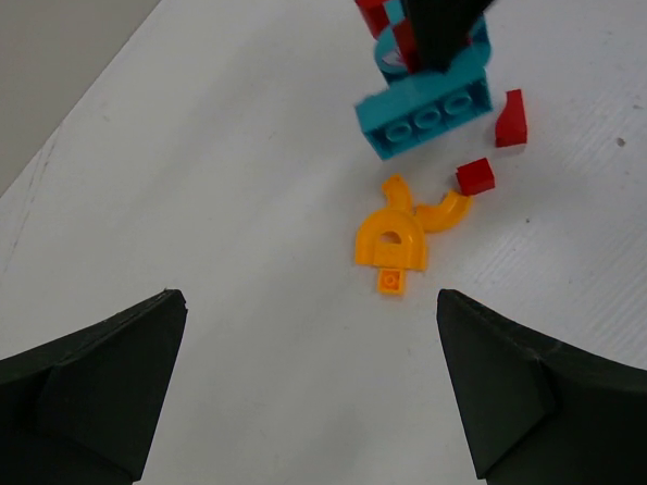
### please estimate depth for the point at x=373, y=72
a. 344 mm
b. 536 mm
a.

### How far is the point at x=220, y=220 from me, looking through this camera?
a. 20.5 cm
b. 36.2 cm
b.

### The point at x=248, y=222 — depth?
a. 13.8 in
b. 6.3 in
a.

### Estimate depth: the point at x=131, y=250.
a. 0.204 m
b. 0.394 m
b.

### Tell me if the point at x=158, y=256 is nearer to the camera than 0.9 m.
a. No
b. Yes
b.

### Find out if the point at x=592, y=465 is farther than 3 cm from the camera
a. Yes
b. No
a.

